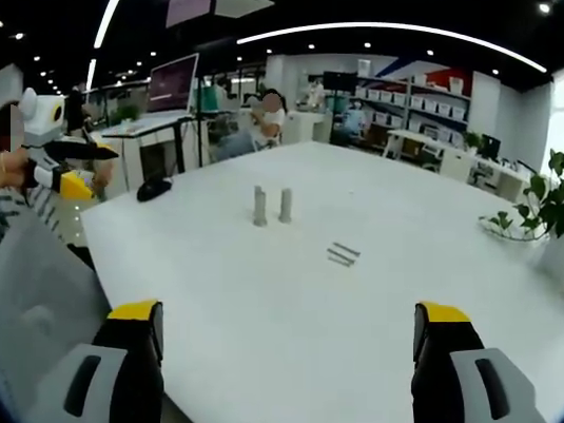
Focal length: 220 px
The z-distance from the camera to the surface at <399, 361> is 183 millimetres.
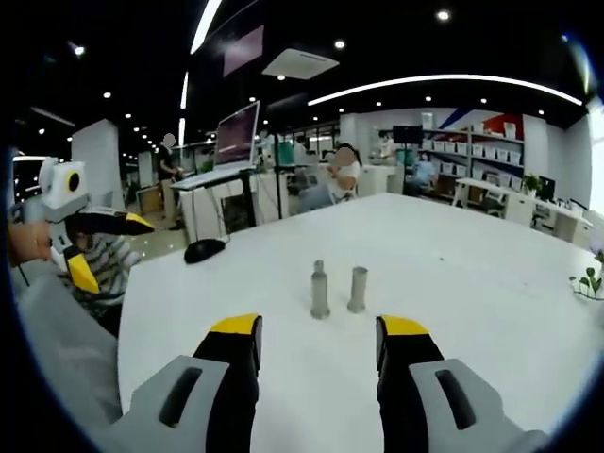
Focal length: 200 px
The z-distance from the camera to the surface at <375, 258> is 395 millimetres.
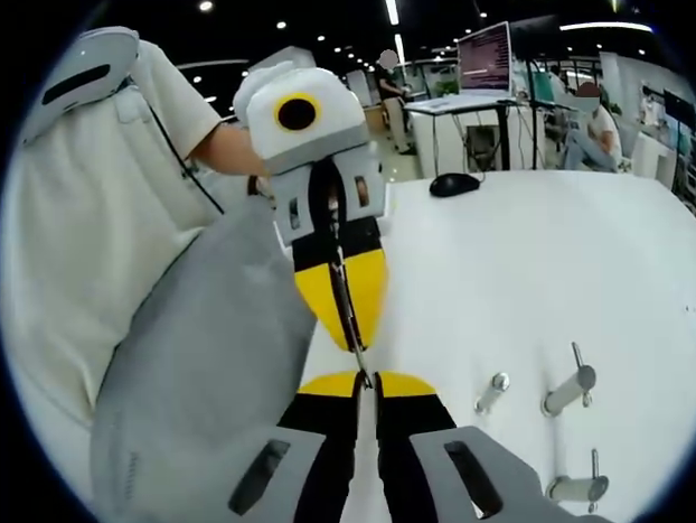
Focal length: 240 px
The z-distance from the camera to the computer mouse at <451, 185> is 417 millimetres.
